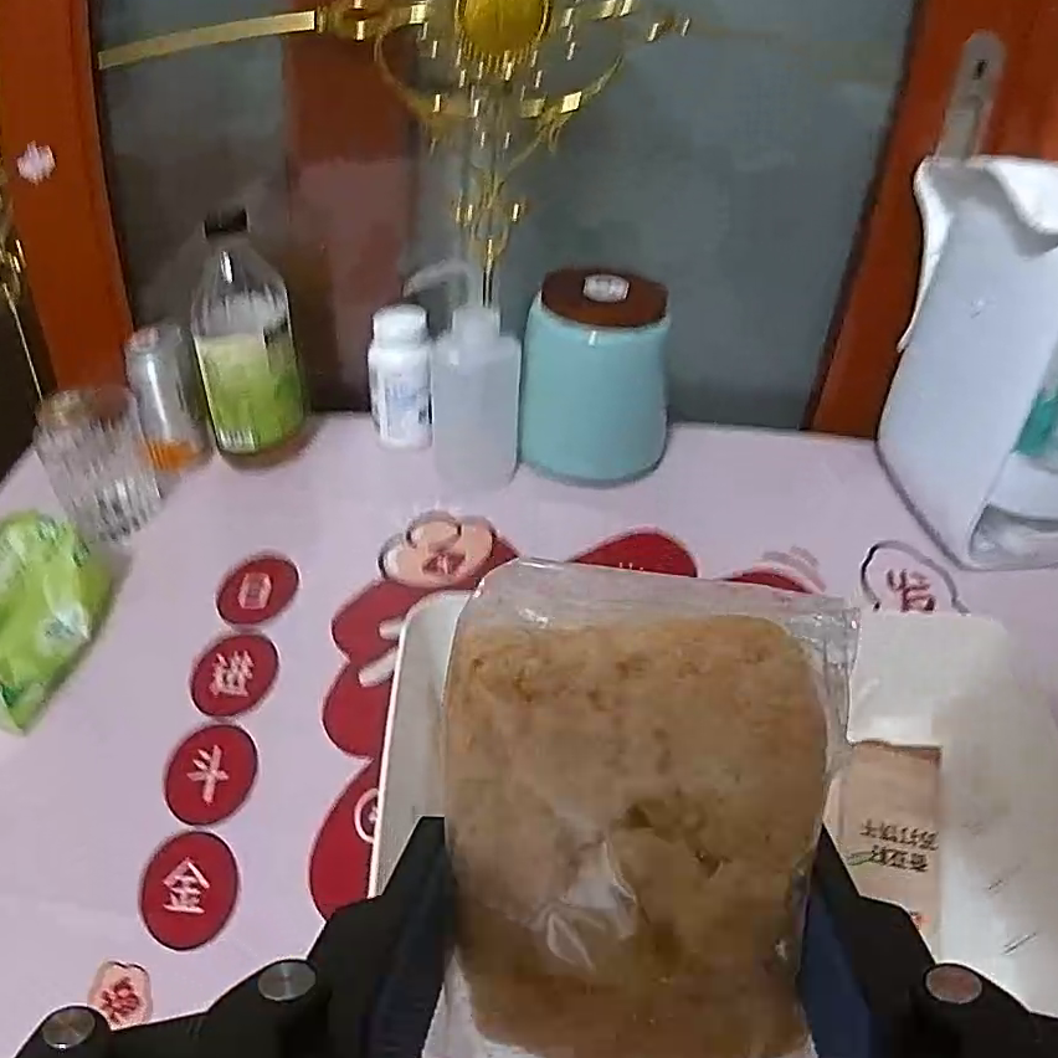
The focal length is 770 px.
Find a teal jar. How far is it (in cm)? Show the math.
Pixel: (596, 375)
Edges: (522, 374), (666, 380)
Size in the image = √((666 - 522)² + (380 - 374)²) = 144 px
Real size ≈ 9.6 cm
Depth = focal length × real size / size in the image = 770 × 9.6 / 144 = 51.3 cm
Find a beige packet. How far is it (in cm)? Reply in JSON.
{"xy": [888, 810], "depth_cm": 36.8}
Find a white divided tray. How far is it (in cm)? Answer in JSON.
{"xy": [1012, 698], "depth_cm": 35.9}
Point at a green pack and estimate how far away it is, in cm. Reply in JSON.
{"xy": [13, 617], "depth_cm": 35.7}
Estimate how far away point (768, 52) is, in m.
0.407
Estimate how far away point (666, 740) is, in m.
0.099
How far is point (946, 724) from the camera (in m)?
0.411
